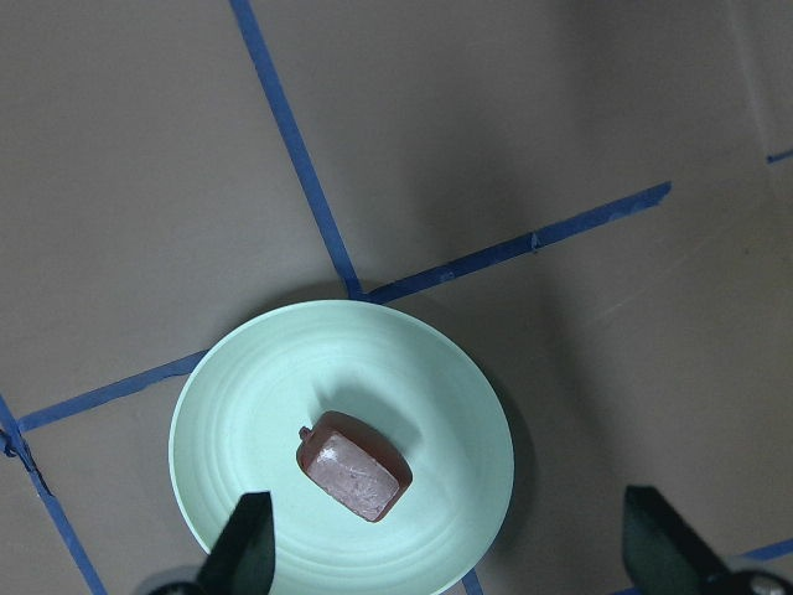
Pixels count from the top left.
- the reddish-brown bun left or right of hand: Left.
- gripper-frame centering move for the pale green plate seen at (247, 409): Left by 0.106 m and down by 0.030 m.
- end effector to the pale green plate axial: 0.183 m.
